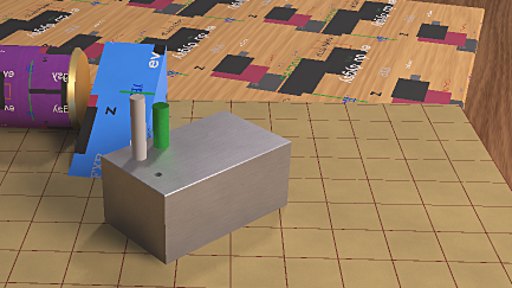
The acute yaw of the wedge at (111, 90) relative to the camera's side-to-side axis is 84 degrees.
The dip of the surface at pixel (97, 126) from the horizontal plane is 28 degrees.
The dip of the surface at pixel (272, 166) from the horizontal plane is 90 degrees.
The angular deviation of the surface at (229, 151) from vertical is 90 degrees.
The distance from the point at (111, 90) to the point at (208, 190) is 17 cm.
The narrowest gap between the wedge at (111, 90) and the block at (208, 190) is 3 cm.
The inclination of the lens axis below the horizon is 27 degrees.
